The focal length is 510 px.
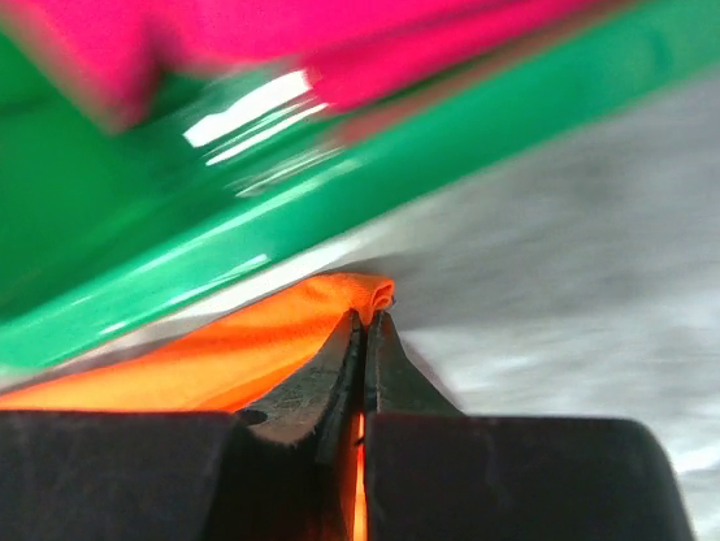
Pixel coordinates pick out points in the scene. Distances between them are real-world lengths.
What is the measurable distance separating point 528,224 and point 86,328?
104 mm

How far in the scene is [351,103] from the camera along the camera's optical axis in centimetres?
10.6

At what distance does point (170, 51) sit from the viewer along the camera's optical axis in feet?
0.35

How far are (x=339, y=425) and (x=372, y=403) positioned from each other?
1.3cm

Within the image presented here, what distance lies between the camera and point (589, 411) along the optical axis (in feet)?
0.51

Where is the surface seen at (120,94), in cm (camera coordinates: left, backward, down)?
(4.9, -10.6, -3.6)

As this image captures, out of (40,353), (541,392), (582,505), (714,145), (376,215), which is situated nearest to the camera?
(582,505)

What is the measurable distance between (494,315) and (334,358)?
0.196 ft

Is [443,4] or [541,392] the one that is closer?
[443,4]

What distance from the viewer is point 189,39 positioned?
3.66 inches

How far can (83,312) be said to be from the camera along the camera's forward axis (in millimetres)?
90

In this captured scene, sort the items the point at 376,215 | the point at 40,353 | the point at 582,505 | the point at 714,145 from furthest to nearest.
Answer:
the point at 714,145 → the point at 40,353 → the point at 376,215 → the point at 582,505

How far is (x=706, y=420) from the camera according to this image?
0.492 feet

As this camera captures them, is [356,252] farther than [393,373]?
Yes

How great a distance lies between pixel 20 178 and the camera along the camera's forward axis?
4.45 inches

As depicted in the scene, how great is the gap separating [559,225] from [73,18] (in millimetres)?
117

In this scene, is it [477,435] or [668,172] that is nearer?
[477,435]

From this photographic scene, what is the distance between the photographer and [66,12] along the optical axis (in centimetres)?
9.4

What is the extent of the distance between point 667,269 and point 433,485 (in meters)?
0.13

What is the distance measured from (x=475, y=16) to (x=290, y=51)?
3.2cm

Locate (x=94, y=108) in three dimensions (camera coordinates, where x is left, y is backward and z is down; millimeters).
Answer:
(69, -134, -42)

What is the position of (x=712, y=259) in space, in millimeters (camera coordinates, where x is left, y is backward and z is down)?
(-93, -129, -3)

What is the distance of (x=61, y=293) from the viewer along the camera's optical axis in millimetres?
92
